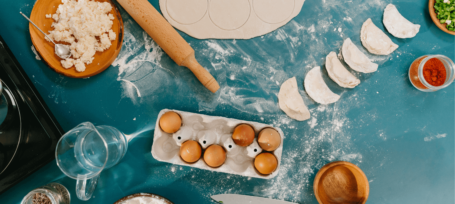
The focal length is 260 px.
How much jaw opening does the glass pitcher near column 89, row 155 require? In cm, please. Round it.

12

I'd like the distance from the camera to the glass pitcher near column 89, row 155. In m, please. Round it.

0.47

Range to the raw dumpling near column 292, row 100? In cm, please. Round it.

52

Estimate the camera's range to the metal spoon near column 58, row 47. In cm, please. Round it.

48

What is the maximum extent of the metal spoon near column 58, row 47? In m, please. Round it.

0.13

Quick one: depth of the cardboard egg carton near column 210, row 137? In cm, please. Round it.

46

